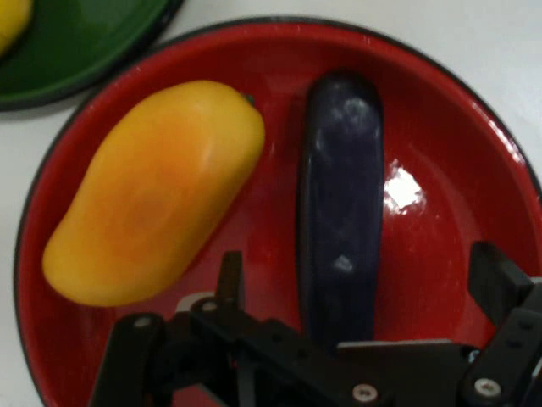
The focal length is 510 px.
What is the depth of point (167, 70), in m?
0.221
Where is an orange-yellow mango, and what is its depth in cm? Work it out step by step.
Position in the image: (157, 191)
Opposite edges: (82, 304), (223, 84)
Span in pixels = √((223 - 82)² + (304 - 84)²) = 261 px
Physical span ≈ 11.0 cm
Depth = focal length × physical span / span in pixels = 510 × 11.0 / 261 = 21.5 cm
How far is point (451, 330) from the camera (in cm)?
25.9
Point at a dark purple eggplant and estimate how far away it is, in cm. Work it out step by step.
Position in the image: (340, 212)
Opposite edges: (331, 343), (348, 74)
Span in pixels = √((348 - 331)² + (343 - 74)²) = 270 px
Physical span ≈ 11.7 cm
Depth = focal length × physical span / span in pixels = 510 × 11.7 / 270 = 22.1 cm
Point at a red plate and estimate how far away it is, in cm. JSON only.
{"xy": [457, 110], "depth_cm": 22.4}
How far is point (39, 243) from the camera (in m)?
0.225
